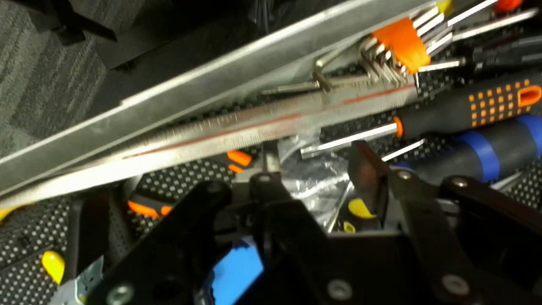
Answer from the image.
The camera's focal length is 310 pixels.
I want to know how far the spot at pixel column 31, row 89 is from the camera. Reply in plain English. The distance between the camera and the spot at pixel column 31, row 89 comes out to 105.6 centimeters.
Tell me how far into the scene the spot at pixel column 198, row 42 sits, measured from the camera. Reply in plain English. In this image, the depth of the spot at pixel column 198, row 42 is roughly 105.9 centimeters.
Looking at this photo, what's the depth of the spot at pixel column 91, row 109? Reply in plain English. The distance between the camera and the spot at pixel column 91, row 109 comes out to 107.6 centimeters.
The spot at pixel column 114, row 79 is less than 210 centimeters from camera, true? Yep
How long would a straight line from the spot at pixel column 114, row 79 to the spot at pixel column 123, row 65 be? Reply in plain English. In the real scene, the spot at pixel column 114, row 79 and the spot at pixel column 123, row 65 are separated by 5.7 centimeters, point to point.
